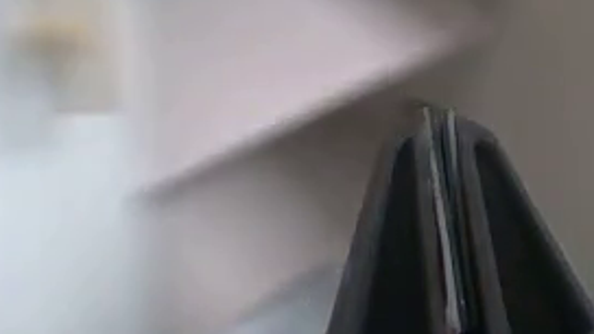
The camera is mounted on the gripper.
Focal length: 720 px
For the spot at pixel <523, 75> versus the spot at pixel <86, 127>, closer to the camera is the spot at pixel <86, 127>.
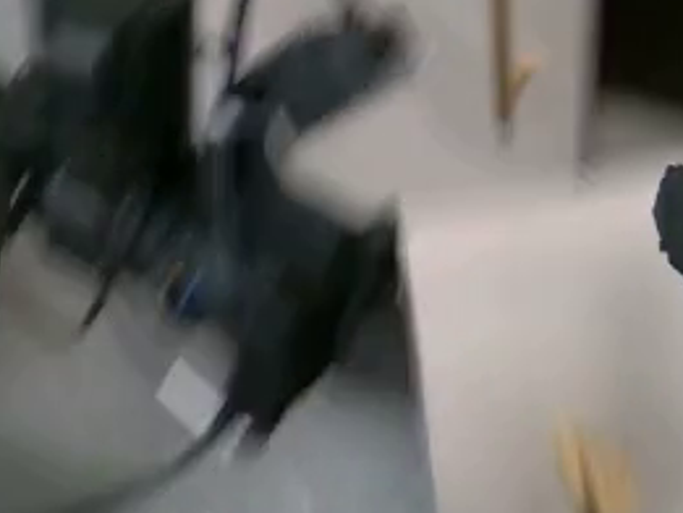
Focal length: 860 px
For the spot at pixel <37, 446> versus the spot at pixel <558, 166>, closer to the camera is the spot at pixel <558, 166>.
